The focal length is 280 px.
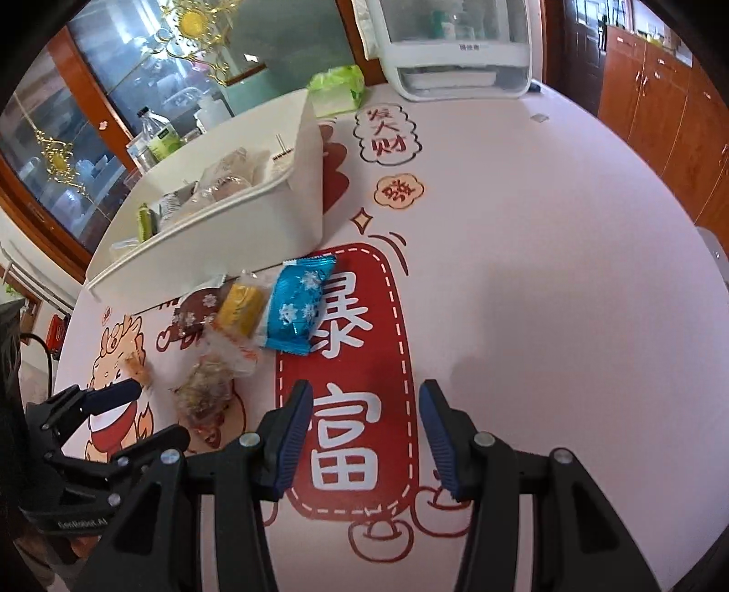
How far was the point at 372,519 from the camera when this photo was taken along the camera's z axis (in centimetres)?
13.5

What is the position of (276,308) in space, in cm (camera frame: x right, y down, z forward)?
(-6.4, -0.3, 19.4)

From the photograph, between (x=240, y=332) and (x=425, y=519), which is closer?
(x=425, y=519)

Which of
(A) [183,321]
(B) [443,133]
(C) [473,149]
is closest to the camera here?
(A) [183,321]

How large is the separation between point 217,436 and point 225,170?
0.987 feet

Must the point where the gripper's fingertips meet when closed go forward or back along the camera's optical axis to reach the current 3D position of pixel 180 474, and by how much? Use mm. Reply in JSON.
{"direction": "back", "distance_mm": 72}

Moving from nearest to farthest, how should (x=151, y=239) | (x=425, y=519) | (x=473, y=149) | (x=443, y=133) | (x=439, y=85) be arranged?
(x=425, y=519) → (x=151, y=239) → (x=473, y=149) → (x=443, y=133) → (x=439, y=85)

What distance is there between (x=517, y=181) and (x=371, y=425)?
264 mm

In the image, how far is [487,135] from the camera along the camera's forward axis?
28.0 centimetres

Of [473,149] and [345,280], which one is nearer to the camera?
[345,280]

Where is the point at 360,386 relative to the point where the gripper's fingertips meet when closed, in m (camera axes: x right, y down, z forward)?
(-0.005, 0.011, 0.048)

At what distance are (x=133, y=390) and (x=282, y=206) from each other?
19.4cm

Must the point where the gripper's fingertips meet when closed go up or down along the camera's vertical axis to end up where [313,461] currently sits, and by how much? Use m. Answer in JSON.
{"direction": "down", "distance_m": 0.059}

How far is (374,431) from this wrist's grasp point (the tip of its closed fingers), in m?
0.05

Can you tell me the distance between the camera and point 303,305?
192mm

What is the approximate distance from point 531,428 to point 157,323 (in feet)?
1.20

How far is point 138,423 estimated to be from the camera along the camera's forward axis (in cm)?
20.1

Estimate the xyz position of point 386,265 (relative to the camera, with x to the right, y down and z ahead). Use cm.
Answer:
(1.6, -3.8, 21.7)

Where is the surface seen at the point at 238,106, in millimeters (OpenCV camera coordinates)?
(-250, -407, 393)

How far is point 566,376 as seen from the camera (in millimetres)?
146

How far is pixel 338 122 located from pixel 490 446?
0.47m

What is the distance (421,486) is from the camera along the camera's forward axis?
139 millimetres

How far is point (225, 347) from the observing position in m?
0.19

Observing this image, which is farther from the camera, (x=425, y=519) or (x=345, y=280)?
(x=345, y=280)

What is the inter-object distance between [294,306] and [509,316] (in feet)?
0.49

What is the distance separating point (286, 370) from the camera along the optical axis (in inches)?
7.63

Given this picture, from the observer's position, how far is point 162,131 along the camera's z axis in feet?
1.28
